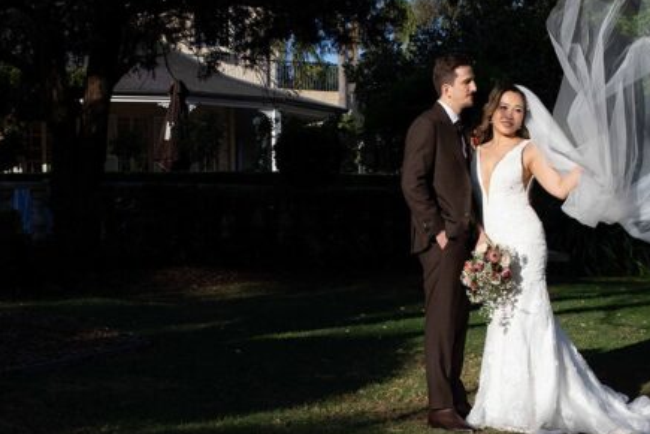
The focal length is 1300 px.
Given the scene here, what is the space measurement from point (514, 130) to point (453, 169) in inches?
17.6

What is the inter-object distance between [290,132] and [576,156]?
12.7 meters

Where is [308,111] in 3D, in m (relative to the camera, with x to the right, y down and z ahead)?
(-0.50, -3.30, 41.07)

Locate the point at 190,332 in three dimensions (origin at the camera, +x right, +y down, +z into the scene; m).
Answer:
(-1.33, 1.15, 12.91)

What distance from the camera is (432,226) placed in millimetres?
7962

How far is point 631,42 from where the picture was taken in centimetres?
800

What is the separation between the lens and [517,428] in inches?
310

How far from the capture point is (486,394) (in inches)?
316

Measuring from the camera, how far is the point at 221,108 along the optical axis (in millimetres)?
39559

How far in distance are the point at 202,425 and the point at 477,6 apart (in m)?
20.4

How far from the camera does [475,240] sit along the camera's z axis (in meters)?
8.92

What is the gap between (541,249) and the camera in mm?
8074

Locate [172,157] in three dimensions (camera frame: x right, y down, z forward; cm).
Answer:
(-338, -131, 2917)

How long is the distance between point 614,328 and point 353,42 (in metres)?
7.77

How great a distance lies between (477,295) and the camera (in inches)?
312

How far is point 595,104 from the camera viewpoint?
790cm
